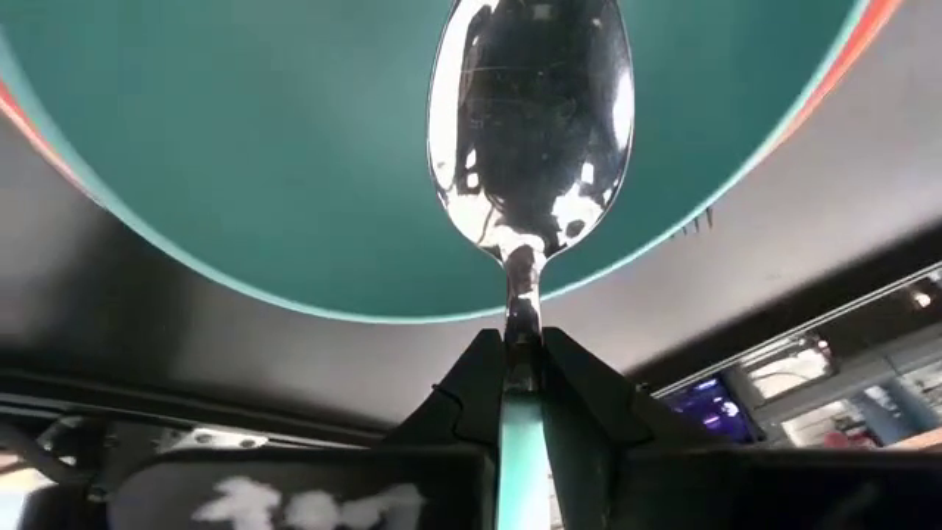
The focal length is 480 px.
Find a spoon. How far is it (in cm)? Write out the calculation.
Pixel: (532, 97)
Edges: (439, 196), (615, 196)
Apparent size = 615 - 439 = 176 px
Actual size ≈ 3.6 cm
Depth = focal length · actual size / apparent size = 480 · 3.6 / 176 = 9.8 cm
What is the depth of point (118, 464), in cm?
25.3
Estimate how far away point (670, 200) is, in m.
0.135
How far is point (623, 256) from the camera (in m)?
0.137
